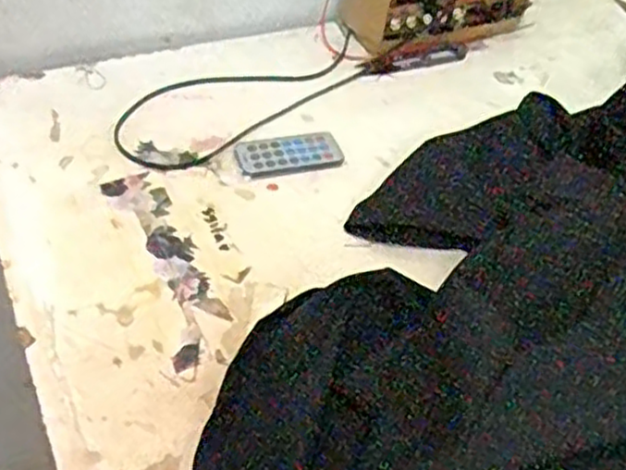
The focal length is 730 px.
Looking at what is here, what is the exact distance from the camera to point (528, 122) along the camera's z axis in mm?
583

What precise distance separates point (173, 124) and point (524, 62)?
0.356 m

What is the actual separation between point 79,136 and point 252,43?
8.37 inches

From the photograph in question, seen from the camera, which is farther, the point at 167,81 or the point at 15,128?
the point at 167,81

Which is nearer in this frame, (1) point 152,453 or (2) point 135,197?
(1) point 152,453

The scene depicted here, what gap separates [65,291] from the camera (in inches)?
19.13

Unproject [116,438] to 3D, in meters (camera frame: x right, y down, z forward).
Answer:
(-0.113, 0.117, 0.416)

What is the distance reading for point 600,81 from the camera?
0.727m

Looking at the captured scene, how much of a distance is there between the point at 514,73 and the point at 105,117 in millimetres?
388

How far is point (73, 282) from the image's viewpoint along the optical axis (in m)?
0.492

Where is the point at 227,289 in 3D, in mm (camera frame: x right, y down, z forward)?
(-58, 37, 498)

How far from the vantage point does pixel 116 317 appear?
1.551 feet

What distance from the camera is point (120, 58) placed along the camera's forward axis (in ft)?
2.162

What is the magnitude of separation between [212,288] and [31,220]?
14.7cm

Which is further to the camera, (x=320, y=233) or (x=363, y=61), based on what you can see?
(x=363, y=61)

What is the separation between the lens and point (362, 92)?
661 millimetres

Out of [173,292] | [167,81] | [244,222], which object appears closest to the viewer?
[173,292]

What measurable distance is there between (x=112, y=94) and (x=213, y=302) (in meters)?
0.240

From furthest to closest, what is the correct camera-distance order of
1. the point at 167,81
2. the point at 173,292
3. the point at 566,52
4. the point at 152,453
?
1. the point at 566,52
2. the point at 167,81
3. the point at 173,292
4. the point at 152,453

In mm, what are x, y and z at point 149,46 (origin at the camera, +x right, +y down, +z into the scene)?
(-153, -176, 676)

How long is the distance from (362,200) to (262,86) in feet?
0.554

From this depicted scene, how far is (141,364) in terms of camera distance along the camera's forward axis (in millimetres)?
451

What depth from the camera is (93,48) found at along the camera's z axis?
658 millimetres
